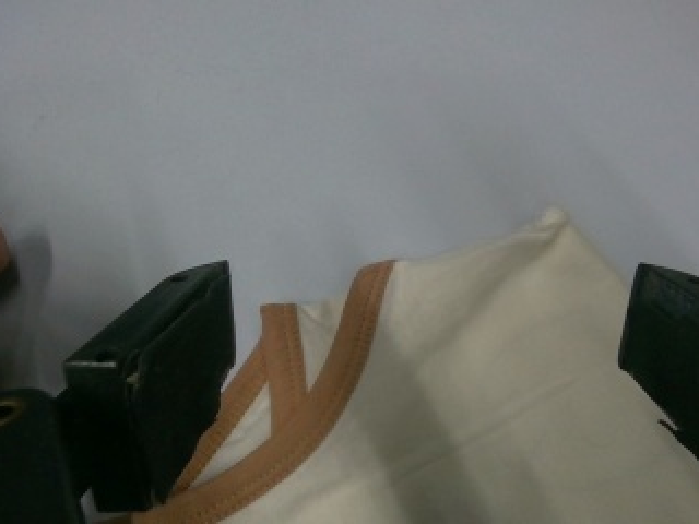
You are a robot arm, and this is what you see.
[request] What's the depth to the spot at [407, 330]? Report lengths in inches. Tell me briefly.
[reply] The camera is separated from the spot at [407, 330] by 6 inches.
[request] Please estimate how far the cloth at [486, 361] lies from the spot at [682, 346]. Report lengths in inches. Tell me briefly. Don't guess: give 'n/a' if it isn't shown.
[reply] The cloth at [486, 361] and the spot at [682, 346] are 3 inches apart.
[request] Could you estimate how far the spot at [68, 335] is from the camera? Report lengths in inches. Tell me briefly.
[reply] The distance from the camera to the spot at [68, 335] is 7 inches.
